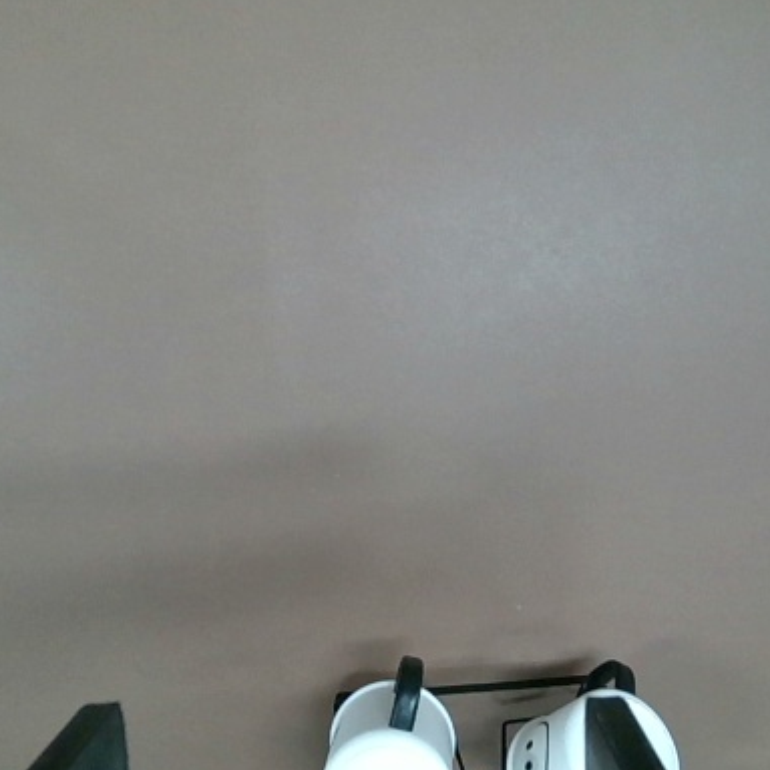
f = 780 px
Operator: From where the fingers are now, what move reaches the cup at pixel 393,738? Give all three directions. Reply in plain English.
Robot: To get to the cup at pixel 393,738: 0.1in right, 7.1in down and 12.8in forward.
